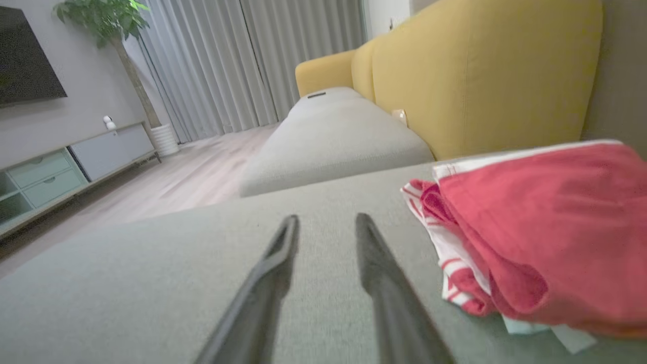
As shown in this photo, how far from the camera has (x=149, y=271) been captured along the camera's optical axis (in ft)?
1.014

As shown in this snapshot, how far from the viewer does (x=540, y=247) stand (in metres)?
0.151

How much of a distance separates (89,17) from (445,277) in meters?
3.861

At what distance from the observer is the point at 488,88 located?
0.510 meters

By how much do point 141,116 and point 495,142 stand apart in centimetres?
384.6

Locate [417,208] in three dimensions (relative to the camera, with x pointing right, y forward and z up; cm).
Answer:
(11.0, 29.5, -0.7)

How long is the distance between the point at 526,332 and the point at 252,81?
395.0 cm

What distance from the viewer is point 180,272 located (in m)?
0.291

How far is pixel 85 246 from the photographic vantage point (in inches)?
17.03

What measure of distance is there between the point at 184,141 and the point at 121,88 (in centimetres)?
112.3

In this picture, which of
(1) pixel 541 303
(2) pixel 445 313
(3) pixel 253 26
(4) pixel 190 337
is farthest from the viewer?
(3) pixel 253 26

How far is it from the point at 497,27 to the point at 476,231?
508 millimetres

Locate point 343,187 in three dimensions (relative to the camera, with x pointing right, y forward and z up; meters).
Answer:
(0.032, 0.409, 0.024)

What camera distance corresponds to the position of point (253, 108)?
3670 mm

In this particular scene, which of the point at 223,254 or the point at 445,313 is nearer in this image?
the point at 445,313

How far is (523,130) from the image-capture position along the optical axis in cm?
54.5

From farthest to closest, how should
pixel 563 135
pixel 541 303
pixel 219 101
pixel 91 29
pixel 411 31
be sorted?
pixel 219 101 → pixel 91 29 → pixel 411 31 → pixel 563 135 → pixel 541 303

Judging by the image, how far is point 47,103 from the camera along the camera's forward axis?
6.713 feet

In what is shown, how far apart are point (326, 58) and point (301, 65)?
0.301 meters

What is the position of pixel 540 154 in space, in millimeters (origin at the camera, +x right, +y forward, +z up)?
(187, 210, 41)

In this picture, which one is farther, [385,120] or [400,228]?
[385,120]

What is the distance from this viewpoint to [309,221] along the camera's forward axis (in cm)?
32.7

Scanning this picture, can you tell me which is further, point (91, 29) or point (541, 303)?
point (91, 29)
